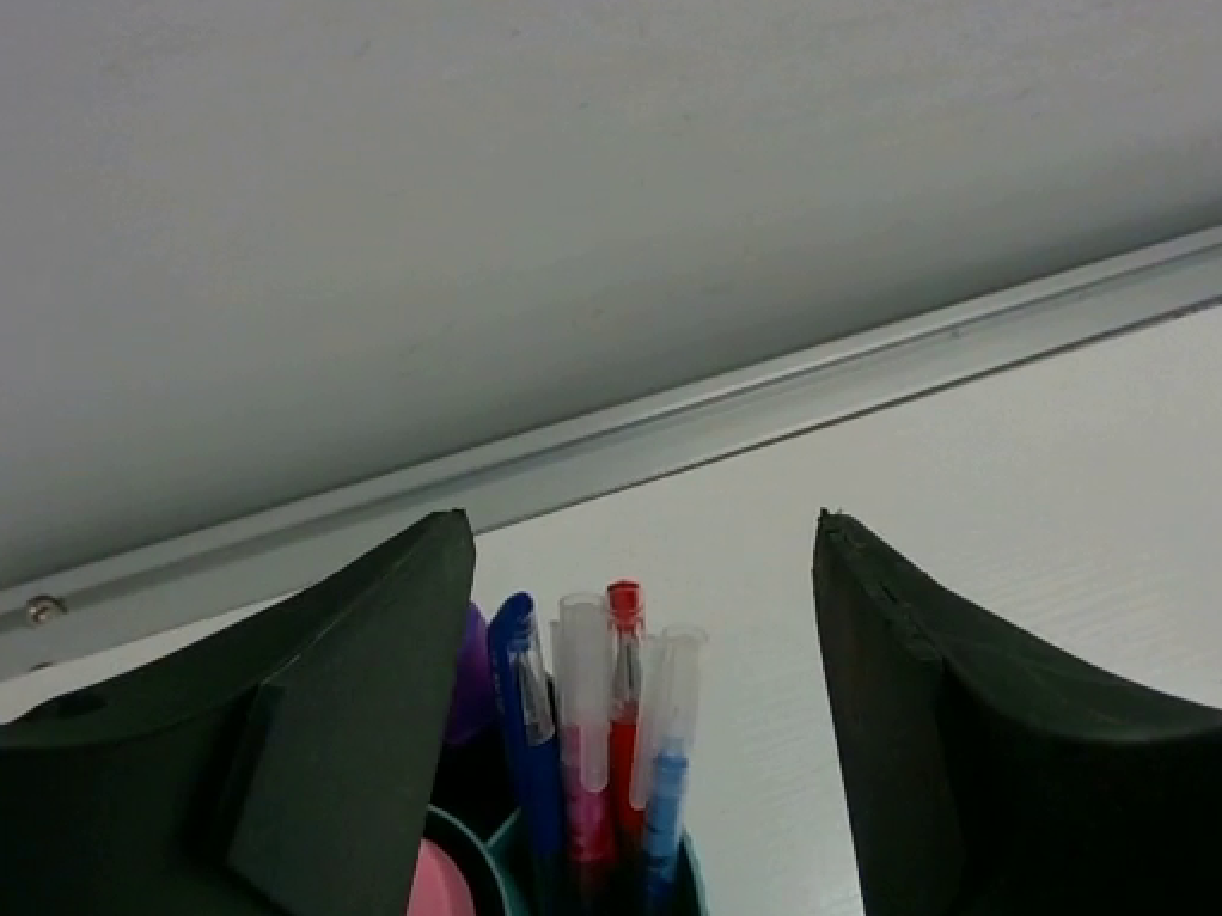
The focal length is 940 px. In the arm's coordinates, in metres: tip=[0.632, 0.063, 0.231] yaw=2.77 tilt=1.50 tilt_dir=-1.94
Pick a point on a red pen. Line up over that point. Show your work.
Red pen: pixel (627, 608)
Spot straight below the gripper: (651, 719)
Gap right in the image ≈ -0.005 m
Gap up in the image ≈ 0.022 m
Image right, in the arm's axes = (cos(yaw), sin(yaw)) = (cos(2.77), sin(2.77)) = (-0.932, 0.363)
Image up, in the arm's axes = (-sin(yaw), cos(yaw)) = (-0.363, -0.932)
Move = gap right · image right + gap up · image up = -0.005 · (-0.932, 0.363) + 0.022 · (-0.363, -0.932) = (-0.003, -0.022) m
Goal = tip + move = (0.632, 0.063) + (-0.003, -0.022) = (0.629, 0.041) m
Length of the move = √((-0.003)² + (-0.022)²) = 0.022 m
Lined up before the move (within 0.02 m)? 0.022 ≥ 0.02, so no
